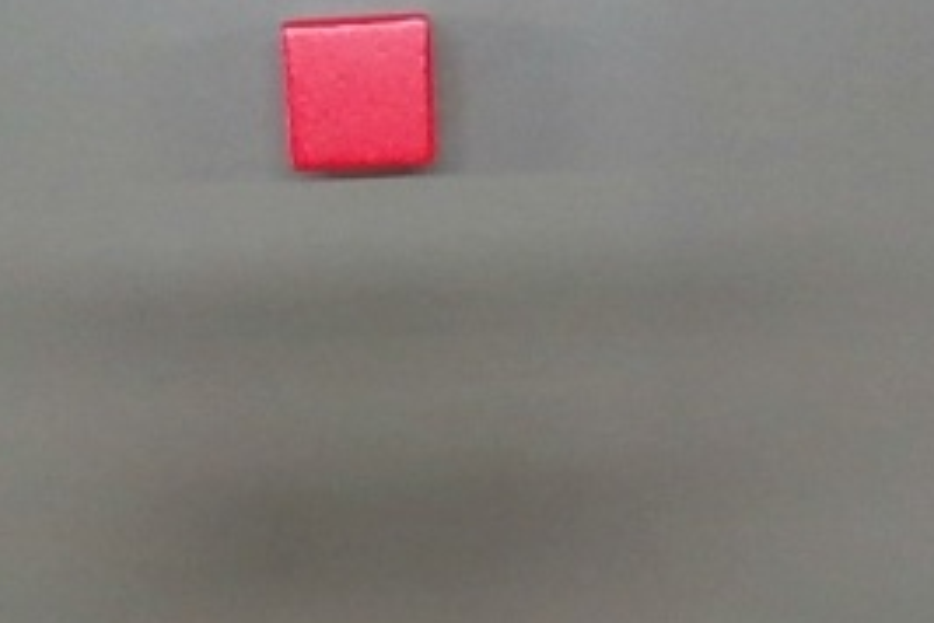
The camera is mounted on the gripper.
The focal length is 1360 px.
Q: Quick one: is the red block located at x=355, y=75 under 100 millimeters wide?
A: yes
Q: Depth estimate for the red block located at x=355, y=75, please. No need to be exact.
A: ~451 millimeters
